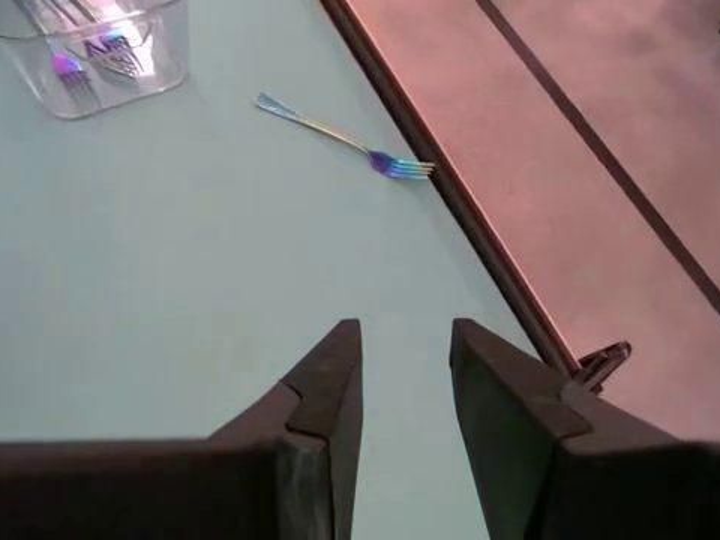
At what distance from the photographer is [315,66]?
1.821ft

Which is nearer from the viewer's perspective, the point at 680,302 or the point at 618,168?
the point at 680,302

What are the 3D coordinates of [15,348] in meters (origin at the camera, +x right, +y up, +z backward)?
(-0.271, -0.062, -0.377)

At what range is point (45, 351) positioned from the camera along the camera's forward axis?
380 mm

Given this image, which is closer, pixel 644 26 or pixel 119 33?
pixel 119 33

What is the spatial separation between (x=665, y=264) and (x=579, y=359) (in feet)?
4.669

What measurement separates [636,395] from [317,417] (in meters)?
1.599

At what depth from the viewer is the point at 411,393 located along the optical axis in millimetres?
426

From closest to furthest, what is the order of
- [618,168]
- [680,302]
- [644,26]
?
[680,302] → [618,168] → [644,26]

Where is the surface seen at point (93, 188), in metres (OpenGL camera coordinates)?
(-0.246, 0.075, -0.444)

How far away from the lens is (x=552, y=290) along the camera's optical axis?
4.896 ft

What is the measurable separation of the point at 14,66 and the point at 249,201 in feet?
0.911

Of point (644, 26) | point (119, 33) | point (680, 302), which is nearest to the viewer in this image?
point (119, 33)

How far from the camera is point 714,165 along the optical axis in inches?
73.41

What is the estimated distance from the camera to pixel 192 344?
1.332ft

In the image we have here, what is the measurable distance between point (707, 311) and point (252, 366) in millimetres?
1690

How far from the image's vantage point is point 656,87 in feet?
6.516

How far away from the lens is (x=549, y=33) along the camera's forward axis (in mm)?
1998

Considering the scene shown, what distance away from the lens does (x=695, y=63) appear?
209.8cm

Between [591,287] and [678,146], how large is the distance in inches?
31.70

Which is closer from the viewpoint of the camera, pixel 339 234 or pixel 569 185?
pixel 339 234

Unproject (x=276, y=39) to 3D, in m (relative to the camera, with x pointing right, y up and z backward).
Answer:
(-0.097, 0.267, -0.561)
